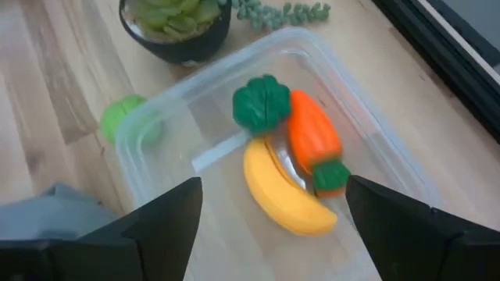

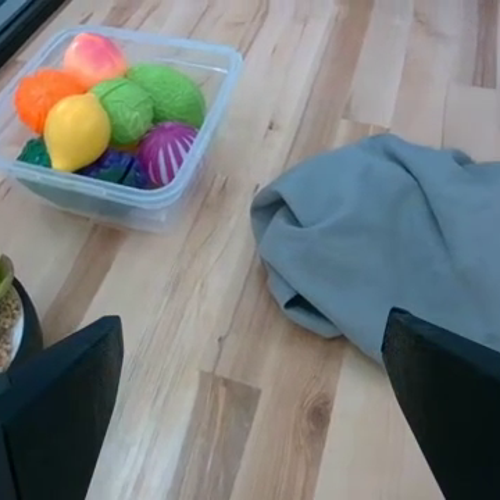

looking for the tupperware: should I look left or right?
left
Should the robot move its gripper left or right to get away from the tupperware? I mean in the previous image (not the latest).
left
